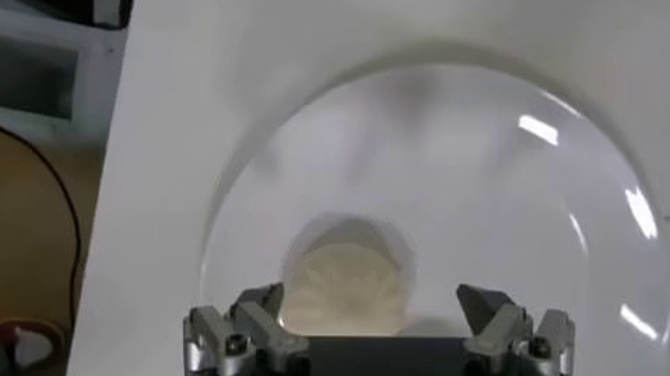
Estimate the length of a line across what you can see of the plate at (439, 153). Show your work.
Actual size ≈ 30.4 cm
Opposite edges: (256, 152), (668, 302)
Size in the image = √((668 - 256)² + (302 - 152)²) = 438 px
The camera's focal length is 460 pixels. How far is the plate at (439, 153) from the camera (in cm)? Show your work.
Distance = focal length · actual size / size in the image = 460 · 30.4 / 438 = 31.9 cm
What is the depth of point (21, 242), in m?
0.940
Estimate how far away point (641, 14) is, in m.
0.333
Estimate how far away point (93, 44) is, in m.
0.779
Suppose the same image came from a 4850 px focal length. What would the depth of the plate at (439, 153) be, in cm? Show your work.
Distance = focal length · actual size / size in the image = 4850 · 30.4 / 438 = 336.6 cm
